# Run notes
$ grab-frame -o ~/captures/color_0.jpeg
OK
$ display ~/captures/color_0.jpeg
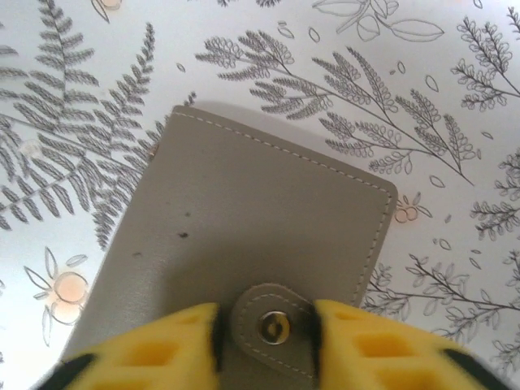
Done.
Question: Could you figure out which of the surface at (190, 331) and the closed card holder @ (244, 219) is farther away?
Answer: the closed card holder @ (244, 219)

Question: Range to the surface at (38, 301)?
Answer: about 0.105 m

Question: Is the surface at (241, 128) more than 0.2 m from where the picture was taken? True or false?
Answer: false

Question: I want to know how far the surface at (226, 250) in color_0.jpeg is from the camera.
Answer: about 0.096 m

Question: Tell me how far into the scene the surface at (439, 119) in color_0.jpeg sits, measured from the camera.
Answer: about 0.118 m

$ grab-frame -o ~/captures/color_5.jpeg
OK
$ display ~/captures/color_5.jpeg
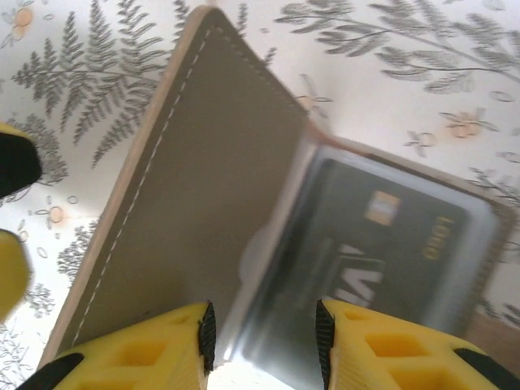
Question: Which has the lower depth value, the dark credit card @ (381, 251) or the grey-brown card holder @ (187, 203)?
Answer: the grey-brown card holder

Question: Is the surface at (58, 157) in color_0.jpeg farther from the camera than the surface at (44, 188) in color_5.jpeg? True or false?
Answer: false

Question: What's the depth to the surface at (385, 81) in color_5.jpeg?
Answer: about 0.131 m

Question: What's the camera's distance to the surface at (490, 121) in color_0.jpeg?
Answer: about 0.120 m

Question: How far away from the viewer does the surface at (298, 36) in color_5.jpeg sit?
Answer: about 0.142 m

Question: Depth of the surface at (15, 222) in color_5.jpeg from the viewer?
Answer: about 0.179 m

